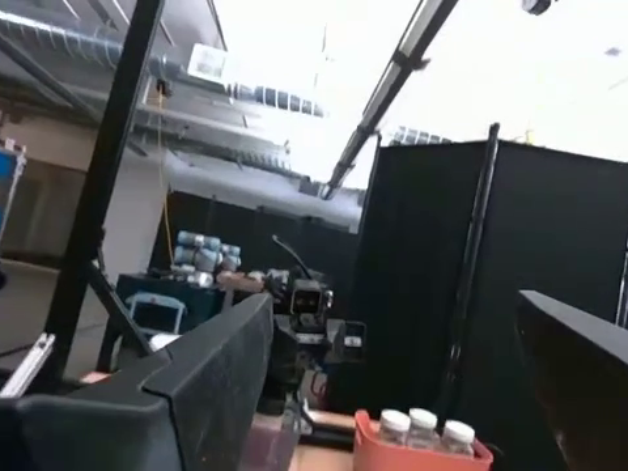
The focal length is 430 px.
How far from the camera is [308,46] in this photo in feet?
12.212

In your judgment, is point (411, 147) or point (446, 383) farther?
point (411, 147)

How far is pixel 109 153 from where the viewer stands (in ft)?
2.494

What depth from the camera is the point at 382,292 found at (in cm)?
167.2

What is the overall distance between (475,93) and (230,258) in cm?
244.1

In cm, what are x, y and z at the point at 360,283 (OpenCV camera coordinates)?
(19.6, 19.9, 176.1)

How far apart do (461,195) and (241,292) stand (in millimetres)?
1801

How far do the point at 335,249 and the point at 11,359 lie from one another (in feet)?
9.655

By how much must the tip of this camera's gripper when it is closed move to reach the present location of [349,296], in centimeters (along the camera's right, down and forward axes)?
(13.5, 23.7, 167.4)

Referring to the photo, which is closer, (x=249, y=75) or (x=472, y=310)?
(x=472, y=310)

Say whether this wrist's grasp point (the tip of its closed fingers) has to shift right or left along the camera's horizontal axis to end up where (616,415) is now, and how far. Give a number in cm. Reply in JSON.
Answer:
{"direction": "right", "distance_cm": 2.9}

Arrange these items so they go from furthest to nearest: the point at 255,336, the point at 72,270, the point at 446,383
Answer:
the point at 446,383, the point at 72,270, the point at 255,336

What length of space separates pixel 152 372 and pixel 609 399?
0.243ft

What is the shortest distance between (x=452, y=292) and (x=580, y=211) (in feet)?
1.743

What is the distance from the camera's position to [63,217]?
181.21 inches

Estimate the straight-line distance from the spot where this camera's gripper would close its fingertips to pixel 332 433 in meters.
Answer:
0.747

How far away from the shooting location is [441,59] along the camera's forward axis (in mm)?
3238

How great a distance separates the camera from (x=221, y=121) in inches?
184.67

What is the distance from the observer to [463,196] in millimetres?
1542

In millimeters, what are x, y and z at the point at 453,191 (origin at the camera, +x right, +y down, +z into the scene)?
(533, -167, 1582)

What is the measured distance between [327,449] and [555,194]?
120.2cm

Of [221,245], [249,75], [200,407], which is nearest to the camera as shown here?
[200,407]

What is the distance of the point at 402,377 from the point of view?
1502 mm

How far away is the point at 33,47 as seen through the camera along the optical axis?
3803 mm

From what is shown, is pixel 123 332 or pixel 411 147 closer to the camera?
pixel 123 332

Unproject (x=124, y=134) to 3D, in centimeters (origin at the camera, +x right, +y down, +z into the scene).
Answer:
(-33.3, -18.0, 78.1)

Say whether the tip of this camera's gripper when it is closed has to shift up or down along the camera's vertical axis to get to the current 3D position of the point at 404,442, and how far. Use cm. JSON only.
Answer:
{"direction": "down", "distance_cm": 28.7}
